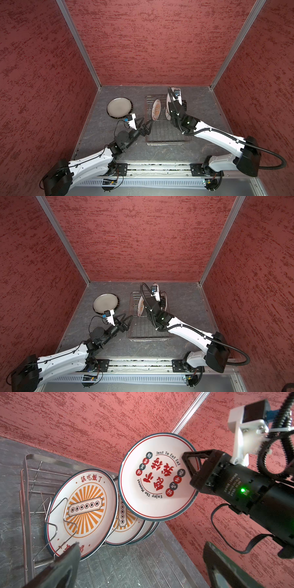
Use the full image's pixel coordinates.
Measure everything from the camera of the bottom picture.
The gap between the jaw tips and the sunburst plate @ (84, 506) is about 21.9 centimetres.
